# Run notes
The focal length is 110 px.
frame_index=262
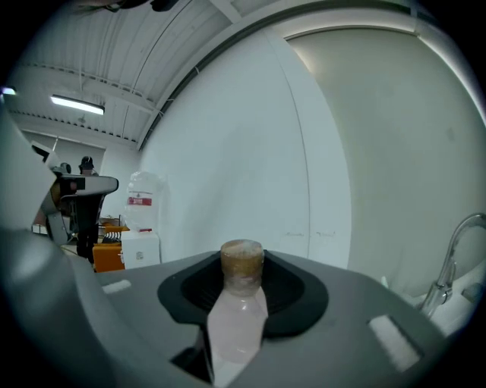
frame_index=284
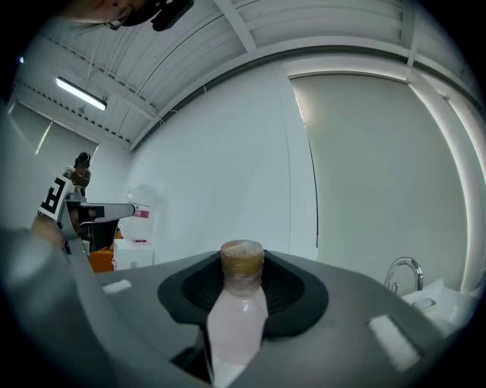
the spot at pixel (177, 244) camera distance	633 mm
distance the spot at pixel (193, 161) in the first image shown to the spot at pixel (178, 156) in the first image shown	246 mm
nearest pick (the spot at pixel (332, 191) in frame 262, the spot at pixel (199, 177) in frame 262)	The spot at pixel (332, 191) in frame 262
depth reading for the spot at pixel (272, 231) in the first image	299 mm
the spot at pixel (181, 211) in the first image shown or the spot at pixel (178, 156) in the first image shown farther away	The spot at pixel (178, 156) in the first image shown
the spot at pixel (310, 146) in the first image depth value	268 mm
